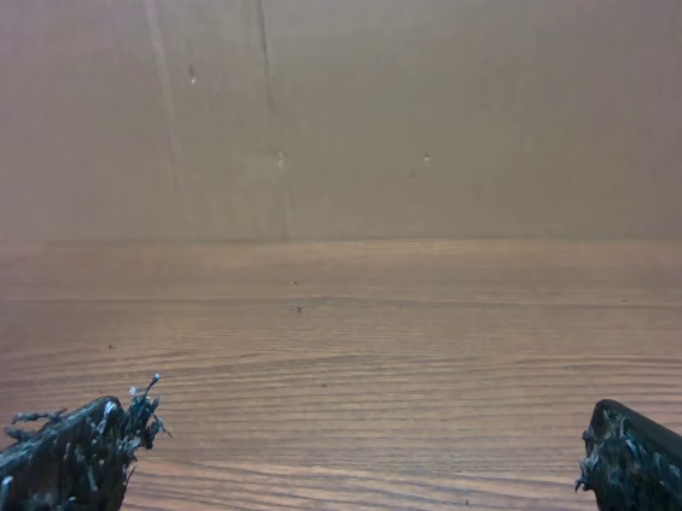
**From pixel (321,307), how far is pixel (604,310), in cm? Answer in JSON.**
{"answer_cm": 28.7}

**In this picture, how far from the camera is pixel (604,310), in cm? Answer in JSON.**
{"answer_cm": 44.4}

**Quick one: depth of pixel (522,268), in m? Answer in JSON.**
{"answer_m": 0.533}

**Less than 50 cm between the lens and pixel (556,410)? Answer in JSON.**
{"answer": true}

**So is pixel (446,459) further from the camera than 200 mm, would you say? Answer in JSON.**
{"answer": true}

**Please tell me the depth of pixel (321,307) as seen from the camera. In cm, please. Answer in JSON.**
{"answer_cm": 49.3}

